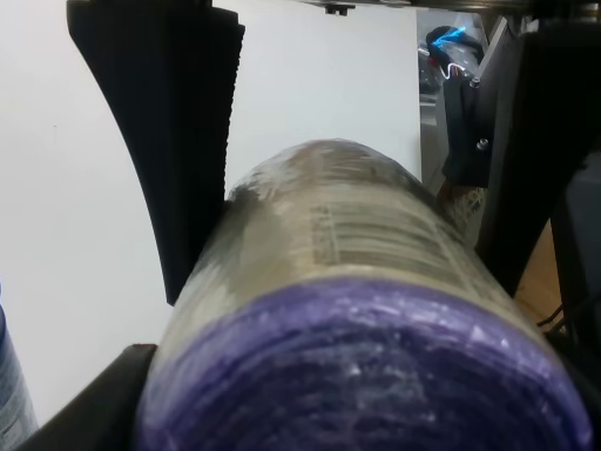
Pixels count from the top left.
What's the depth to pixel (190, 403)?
~0.077 m
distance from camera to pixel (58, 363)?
~0.423 m
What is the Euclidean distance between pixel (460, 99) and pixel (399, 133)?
~0.069 m
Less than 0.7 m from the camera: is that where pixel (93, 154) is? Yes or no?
Yes
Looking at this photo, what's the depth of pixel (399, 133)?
~0.561 m
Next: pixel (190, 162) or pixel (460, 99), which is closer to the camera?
Pixel (190, 162)
